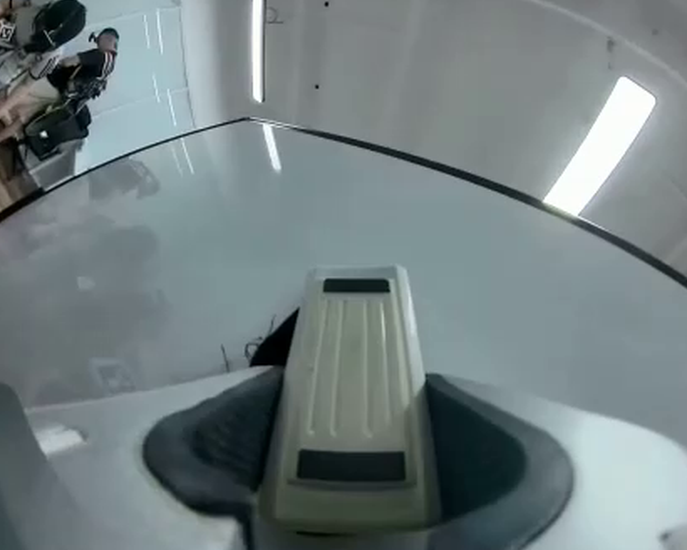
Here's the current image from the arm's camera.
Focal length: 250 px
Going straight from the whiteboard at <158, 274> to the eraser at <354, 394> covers 20.0 cm.
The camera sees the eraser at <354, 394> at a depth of 9.1 cm.
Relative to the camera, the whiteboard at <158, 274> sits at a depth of 19.6 cm.
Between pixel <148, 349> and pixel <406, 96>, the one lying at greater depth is pixel <406, 96>.
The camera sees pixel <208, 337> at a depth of 15.2 cm.
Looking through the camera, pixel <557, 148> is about 153.2 cm away.
